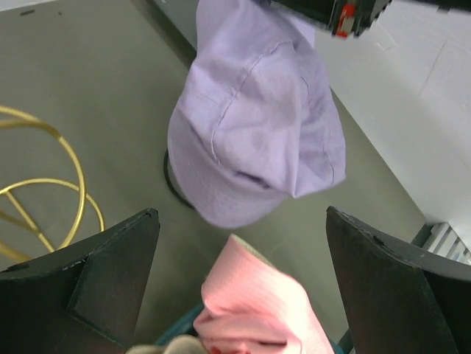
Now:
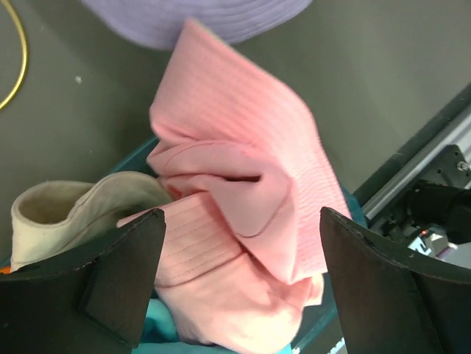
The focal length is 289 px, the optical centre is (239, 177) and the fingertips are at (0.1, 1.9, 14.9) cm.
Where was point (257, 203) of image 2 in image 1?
out of view
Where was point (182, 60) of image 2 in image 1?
[227, 262]
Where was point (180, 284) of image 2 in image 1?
out of view
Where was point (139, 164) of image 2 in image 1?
[187, 329]
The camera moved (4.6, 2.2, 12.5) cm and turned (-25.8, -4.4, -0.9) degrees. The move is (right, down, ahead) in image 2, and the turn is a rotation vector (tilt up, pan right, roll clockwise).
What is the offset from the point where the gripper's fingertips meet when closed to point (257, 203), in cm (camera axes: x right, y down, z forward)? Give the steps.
In image 1: out of view, so can't triangulate
Depth ~ 16.9 cm
Right of the camera = (x - centre x) * depth / focal length = (257 - 239) * 16.9 / 289 = 1.1 cm
Down from the camera = (y - centre y) * depth / focal length = (203 - 177) * 16.9 / 289 = 1.5 cm
Offset = (right, down, depth) - fingertips = (1.1, 1.5, 16.9) - (0.1, 1.9, 14.9) = (1.0, -0.4, 2.0) cm
Would the fingertips close on that exact spot? no
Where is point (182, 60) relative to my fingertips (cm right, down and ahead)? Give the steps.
In image 1: (227, 262)
Lens distortion: small
Without the rotation = (227, 262) rotated by (25.8, 4.4, 0.9) degrees = (249, 129)
Shift in y = 129 - 60 = 69 px
Pixels from centre = 129 - 177 = -48 px
Depth = (focal length * move down - pixels from centre * move ahead) / shift = (289 * 2.2 - (-48) * 12.5) / 69 = (635.8 - (-600)) / 69 = 1235.8 / 69 = 17.9 cm
Right of the camera = (x - centre x) * depth / focal length = (182 - 239) * 17.9 / 289 = -3.5 cm
Down from the camera = (y - centre y) * depth / focal length = (60 - 177) * 17.9 / 289 = -7.2 cm
Offset = (right, down, depth) - fingertips = (-3.5, -7.2, 17.9) - (0.1, 1.9, 14.9) = (-3.6, -9.1, 3.0) cm
Would the fingertips close on that exact spot? no
